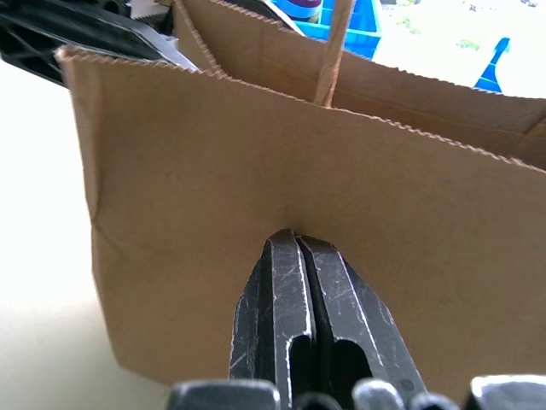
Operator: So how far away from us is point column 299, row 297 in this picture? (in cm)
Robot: around 6.4 cm
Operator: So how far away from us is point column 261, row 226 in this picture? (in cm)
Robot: around 10.1 cm
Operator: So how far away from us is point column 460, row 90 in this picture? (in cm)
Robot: around 12.6 cm
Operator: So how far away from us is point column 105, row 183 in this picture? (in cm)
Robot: around 10.4 cm
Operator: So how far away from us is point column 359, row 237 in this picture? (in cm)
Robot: around 9.5 cm
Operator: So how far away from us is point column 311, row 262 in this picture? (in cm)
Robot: around 7.8 cm
